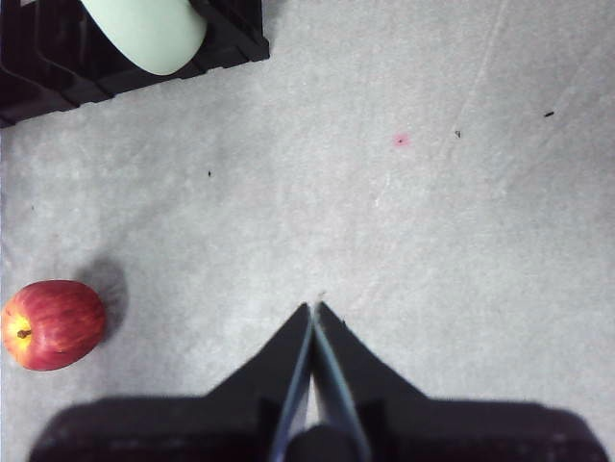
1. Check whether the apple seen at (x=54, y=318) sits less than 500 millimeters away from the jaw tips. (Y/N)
Y
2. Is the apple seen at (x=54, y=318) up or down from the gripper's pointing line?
down
